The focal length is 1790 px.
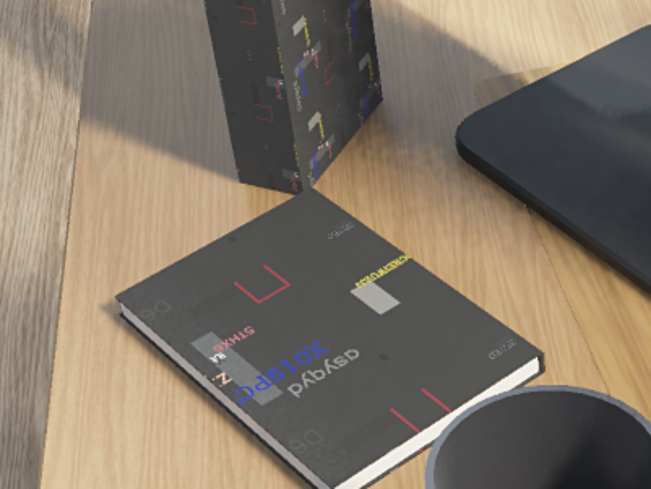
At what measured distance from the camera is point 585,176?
0.910 metres

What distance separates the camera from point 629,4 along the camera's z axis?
1.050m

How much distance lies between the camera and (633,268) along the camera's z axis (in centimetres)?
85.0

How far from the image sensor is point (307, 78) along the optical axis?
3.009 ft

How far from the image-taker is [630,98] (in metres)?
0.958

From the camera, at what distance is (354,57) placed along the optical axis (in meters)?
0.960

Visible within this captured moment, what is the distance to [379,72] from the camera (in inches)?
39.00

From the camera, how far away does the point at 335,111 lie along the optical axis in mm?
953
